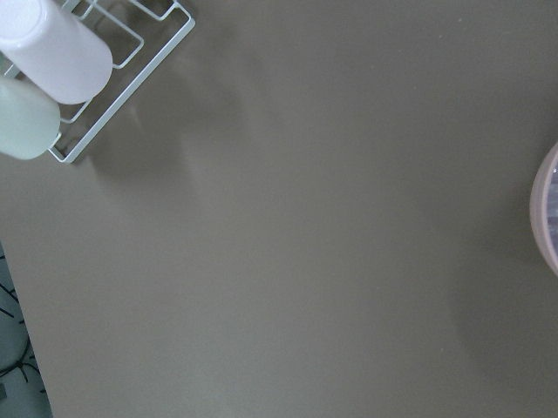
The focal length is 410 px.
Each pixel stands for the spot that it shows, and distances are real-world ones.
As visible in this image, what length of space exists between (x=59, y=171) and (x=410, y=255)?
42.0 centimetres

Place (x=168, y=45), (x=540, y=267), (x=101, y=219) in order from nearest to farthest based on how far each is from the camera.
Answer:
1. (x=540, y=267)
2. (x=168, y=45)
3. (x=101, y=219)

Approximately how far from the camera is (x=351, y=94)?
43.4cm

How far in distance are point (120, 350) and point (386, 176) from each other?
37.1cm

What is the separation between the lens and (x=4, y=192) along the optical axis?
0.504 meters

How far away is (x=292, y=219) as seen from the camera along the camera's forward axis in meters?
0.448

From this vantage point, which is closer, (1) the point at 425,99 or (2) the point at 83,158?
(1) the point at 425,99

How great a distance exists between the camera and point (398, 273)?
1.419ft

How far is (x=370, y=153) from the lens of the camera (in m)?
0.433

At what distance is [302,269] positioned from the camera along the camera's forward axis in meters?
0.449

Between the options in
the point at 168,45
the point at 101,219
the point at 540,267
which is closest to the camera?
the point at 540,267

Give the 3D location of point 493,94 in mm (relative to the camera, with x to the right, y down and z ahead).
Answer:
(217, -119, 412)

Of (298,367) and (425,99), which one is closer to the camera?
(425,99)

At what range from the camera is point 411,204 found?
428mm

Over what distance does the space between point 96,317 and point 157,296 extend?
8.4 cm

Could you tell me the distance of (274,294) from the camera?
1.491 ft

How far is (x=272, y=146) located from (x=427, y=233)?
0.191 meters

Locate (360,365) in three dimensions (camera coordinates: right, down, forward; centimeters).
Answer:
(8.8, 16.8, 44.2)

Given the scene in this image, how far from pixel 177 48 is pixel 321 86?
0.171 metres

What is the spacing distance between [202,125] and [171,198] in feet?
0.298

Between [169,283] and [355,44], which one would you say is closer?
[355,44]

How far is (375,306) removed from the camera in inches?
17.22

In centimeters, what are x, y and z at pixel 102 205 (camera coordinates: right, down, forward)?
(-21.1, -0.7, 48.3)
